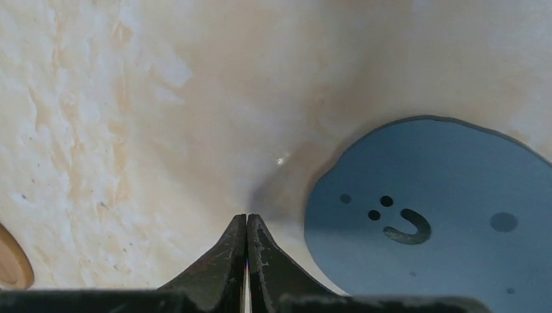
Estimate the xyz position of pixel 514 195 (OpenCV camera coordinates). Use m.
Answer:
(0.070, 0.012, 0.107)

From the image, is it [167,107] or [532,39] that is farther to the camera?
[167,107]

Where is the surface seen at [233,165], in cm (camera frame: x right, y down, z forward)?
(-1.8, 0.4, 14.6)

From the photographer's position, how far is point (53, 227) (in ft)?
0.78

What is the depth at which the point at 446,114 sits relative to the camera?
0.347 ft

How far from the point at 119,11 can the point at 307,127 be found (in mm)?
86

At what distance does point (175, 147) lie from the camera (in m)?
0.15

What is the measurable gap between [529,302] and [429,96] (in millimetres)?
78

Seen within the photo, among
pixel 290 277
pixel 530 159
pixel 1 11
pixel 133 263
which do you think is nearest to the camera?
pixel 290 277

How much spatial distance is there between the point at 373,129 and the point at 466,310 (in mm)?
87

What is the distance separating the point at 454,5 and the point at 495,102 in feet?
0.09

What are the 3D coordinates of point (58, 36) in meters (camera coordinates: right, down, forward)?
(-0.097, -0.054, 0.155)

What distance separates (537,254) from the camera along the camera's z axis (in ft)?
0.36

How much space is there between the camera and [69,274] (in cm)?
26.0

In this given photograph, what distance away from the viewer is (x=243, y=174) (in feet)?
0.48

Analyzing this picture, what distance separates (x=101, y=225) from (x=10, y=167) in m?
0.08

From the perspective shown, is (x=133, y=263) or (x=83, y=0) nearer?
(x=83, y=0)

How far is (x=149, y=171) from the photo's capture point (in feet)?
0.56

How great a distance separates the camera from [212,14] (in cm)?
12.1

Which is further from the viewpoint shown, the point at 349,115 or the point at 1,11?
the point at 1,11

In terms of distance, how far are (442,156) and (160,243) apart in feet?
0.49

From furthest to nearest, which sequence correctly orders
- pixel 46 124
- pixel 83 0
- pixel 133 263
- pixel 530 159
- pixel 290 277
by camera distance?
pixel 133 263 → pixel 46 124 → pixel 83 0 → pixel 530 159 → pixel 290 277

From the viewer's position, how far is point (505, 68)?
95mm
